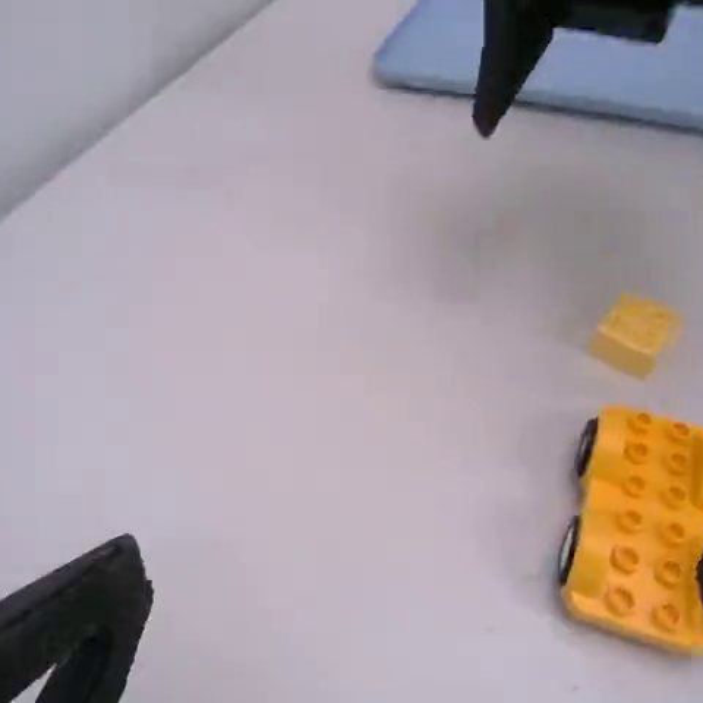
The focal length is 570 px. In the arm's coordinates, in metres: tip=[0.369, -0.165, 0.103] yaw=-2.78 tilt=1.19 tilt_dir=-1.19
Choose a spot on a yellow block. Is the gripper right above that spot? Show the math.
Yellow block: at (634, 334)
Where the gripper would land: below the picture
Error right in the picture ≈ 0.100 m
Error up in the picture ≈ 0.163 m
Picture right, in the arm's axes = (cos(yaw), sin(yaw)) = (cos(-2.78), sin(-2.78)) = (-0.935, -0.354)
Picture up, in the arm's axes = (-sin(yaw), cos(yaw)) = (0.354, -0.935)
Move = error right * picture right + error up * picture up = 0.100 * (-0.935, -0.354) + 0.163 * (0.354, -0.935) = (-0.036, -0.188) m
Target = tip + move = (0.369, -0.165) + (-0.036, -0.188) = (0.333, -0.353) m
Distance to move = sqrt((-0.036)^2 + (-0.188)^2) = 0.191 m
Lined up (within 0.02 m)? 0.191 >= 0.02, so no
